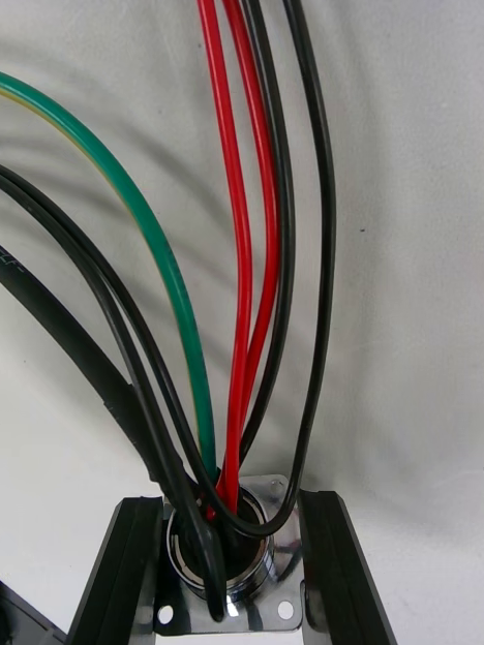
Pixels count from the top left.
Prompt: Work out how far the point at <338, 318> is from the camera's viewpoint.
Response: Roughly 2.8 in.

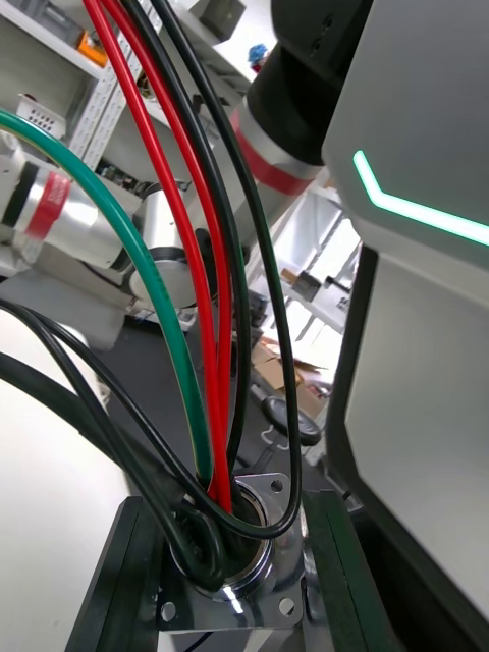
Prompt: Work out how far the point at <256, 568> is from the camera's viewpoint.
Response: Roughly 3.5 in.

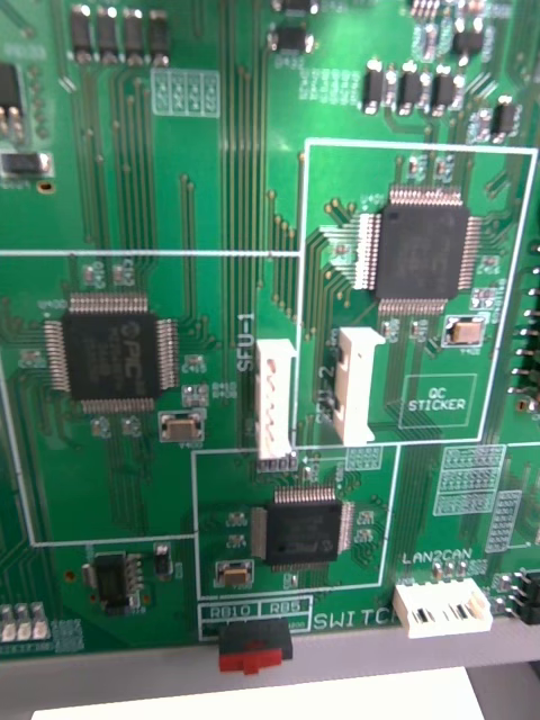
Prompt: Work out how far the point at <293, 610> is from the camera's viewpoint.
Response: Roughly 2.5 in.

